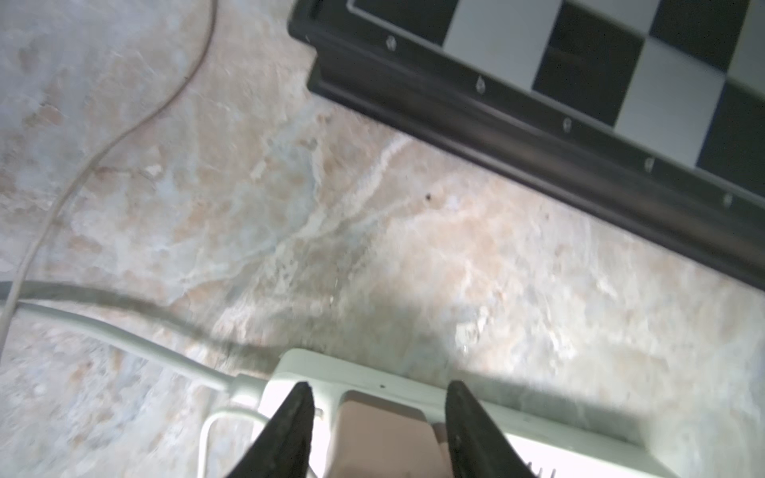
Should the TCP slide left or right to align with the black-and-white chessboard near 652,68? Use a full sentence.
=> Horizontally, the black-and-white chessboard near 652,68 is offset from the gripper to the right.
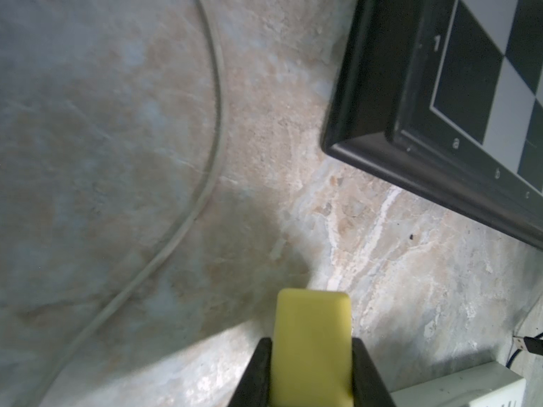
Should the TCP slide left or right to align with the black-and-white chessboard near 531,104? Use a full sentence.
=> Horizontally, the black-and-white chessboard is offset from the gripper to the right.
